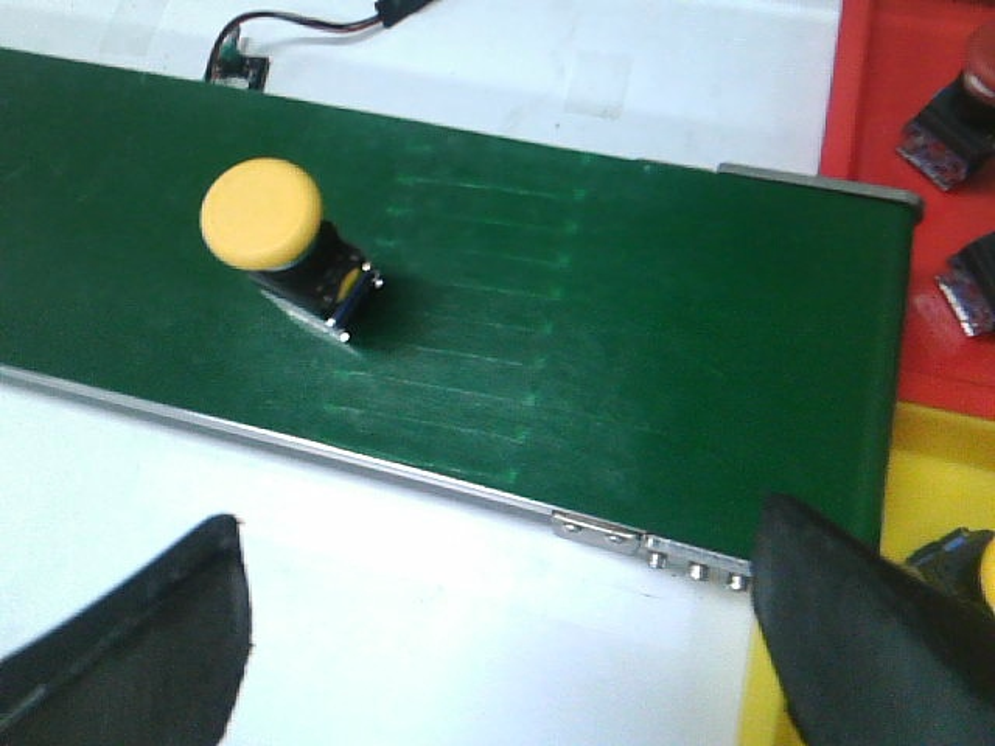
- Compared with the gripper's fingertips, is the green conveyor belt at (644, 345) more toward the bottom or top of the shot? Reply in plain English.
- The green conveyor belt at (644, 345) is nearer the top of the shot than the gripper's fingertips.
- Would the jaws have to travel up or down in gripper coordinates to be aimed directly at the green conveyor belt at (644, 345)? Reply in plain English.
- To aim directly at the green conveyor belt at (644, 345), the end effector must shift, in its own frame, down.
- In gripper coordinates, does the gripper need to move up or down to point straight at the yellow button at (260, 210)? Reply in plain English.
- In the tool frame, the vertical direction toward the yellow button at (260, 210) is up.
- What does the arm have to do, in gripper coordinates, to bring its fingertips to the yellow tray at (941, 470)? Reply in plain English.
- Measured from the fingertips in the gripper's own frame, the yellow tray at (941, 470) lies 188 mm to the right, 92 mm down and 197 mm forward.
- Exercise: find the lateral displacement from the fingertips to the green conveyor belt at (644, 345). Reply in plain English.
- 53 mm to the right, more or less.
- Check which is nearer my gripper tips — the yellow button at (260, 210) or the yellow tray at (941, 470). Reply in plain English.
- That would be the yellow button.
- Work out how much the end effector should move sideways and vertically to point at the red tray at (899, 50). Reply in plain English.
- 206 mm to the right and 78 mm up should do it.
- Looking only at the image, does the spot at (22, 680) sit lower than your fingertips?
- Yes.
